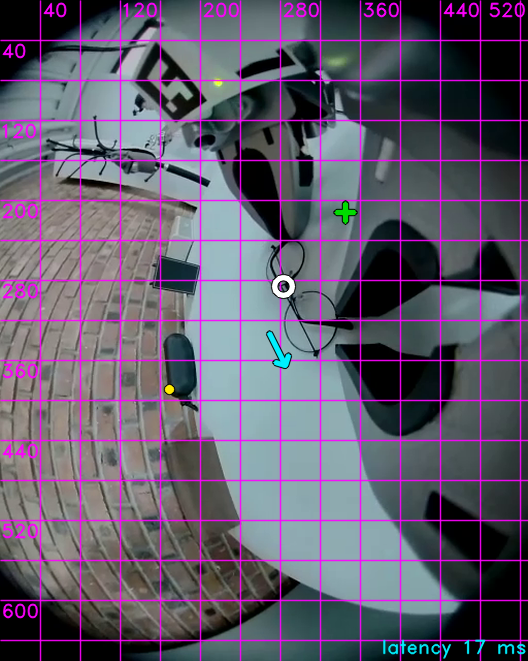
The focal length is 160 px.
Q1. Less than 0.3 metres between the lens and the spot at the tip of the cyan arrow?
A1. Yes

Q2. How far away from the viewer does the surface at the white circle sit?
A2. 0.167 metres

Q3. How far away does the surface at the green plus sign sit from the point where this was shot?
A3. 0.112 metres

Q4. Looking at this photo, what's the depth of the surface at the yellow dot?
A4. 0.320 metres

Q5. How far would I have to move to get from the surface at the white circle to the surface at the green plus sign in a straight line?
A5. 0.096 metres

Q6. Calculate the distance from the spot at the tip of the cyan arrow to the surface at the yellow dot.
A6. 0.304 metres

